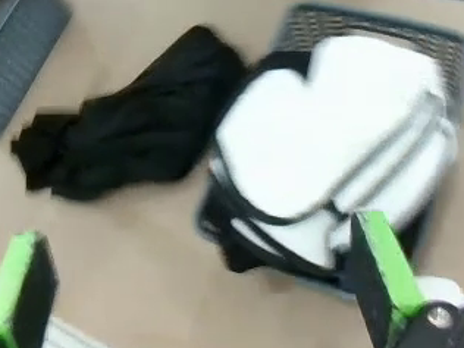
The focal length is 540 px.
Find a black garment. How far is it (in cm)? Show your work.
Pixel: (147, 132)
Edge pixels: (116, 92), (166, 181)
Size in pixels = √((166 − 116)² + (181 − 92)²) = 102 px
True size ≈ 14.1 cm
Distance = focal length × true size / size in pixels = 540 × 14.1 / 102 = 74.6 cm
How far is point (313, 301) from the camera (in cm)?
58.1
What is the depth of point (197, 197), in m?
0.684
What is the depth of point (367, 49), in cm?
51.2
